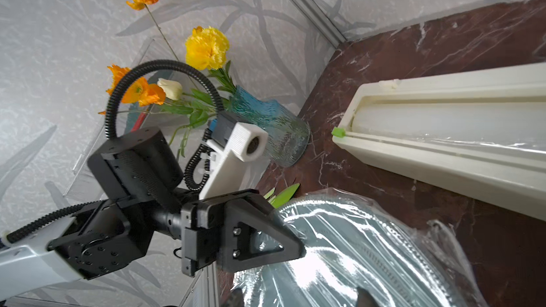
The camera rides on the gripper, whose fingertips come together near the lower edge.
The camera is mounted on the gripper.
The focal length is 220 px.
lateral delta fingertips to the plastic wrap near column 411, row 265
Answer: About 2.6in to the right.
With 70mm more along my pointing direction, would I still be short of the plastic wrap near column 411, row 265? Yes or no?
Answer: No.
